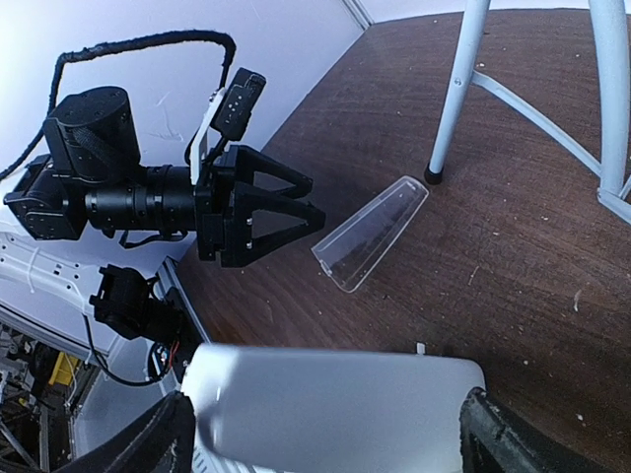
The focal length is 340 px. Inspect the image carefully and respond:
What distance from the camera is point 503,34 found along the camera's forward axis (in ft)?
1.297

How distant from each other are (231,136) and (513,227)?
24.9cm

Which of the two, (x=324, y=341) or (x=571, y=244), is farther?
(x=324, y=341)

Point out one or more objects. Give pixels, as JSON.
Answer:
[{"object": "metronome", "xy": [335, 394]}]

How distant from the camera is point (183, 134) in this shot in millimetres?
600

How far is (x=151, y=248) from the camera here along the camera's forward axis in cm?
63.8

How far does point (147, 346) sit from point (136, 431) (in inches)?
22.00

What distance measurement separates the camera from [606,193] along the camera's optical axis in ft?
0.583

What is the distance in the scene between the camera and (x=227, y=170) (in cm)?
25.9

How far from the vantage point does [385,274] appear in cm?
32.6

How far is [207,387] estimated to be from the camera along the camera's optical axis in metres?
0.104

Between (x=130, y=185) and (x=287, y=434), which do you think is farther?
(x=130, y=185)

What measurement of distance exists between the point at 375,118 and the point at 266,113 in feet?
0.989

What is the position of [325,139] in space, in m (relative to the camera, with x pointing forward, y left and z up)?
(0.520, -0.009, 0.151)

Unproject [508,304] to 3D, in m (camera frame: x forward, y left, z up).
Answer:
(0.236, -0.151, -0.057)

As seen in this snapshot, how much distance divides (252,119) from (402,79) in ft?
1.090

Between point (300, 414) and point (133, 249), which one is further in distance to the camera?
point (133, 249)

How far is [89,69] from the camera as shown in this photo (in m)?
0.450
